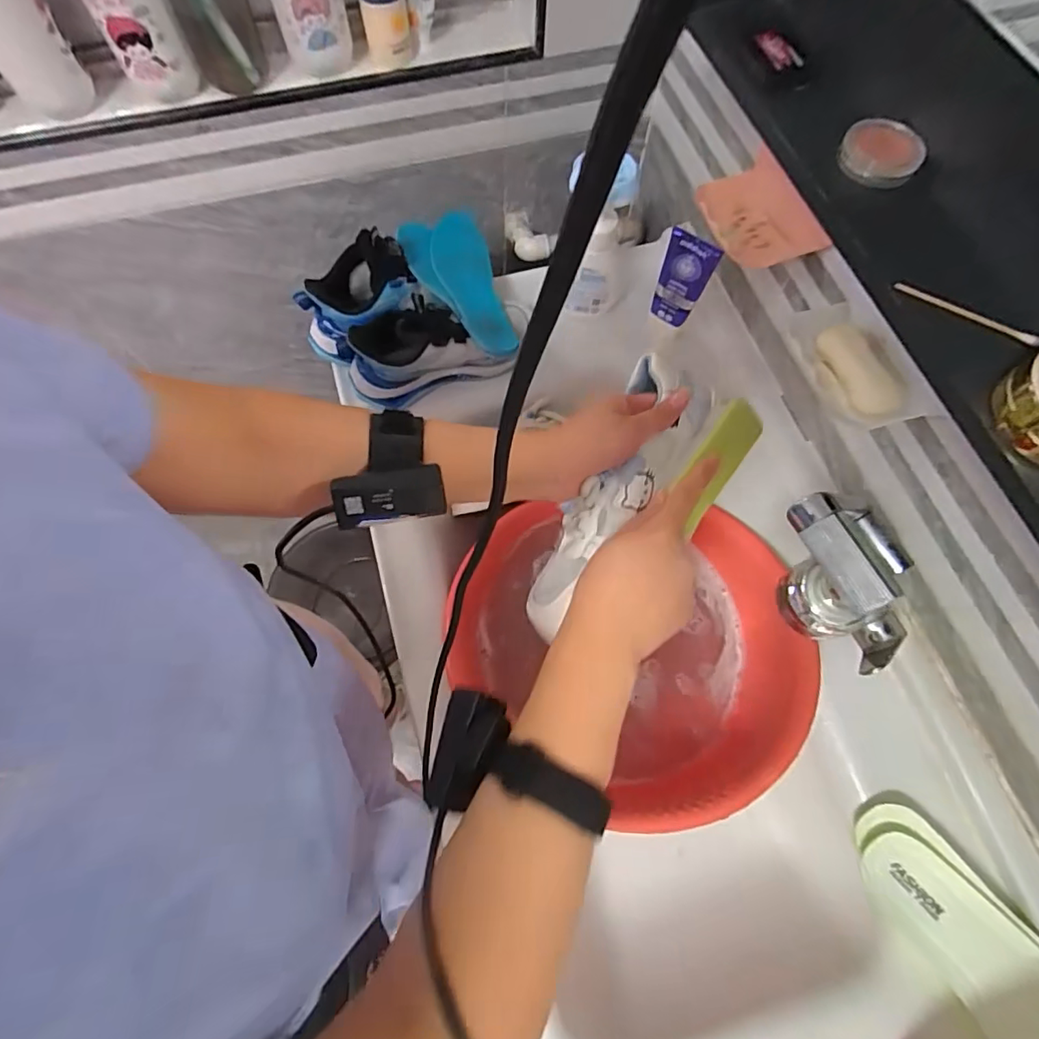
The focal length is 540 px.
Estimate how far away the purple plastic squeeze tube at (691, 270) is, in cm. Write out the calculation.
Edges: (698, 236), (654, 318)
Real size ≈ 10.7 cm
Size in pixels = sqrt((698 - 654)^2 + (318 - 236)^2) = 93 px
Depth = focal length * real size / size in pixels = 540 * 10.7 / 93 = 62.1 cm
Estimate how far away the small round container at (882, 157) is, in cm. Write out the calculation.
Edges: (837, 153), (927, 153)
Real size ≈ 6.7 cm
Size in pixels = 927 - 837 = 90 px
Depth = focal length * real size / size in pixels = 540 * 6.7 / 90 = 40.2 cm
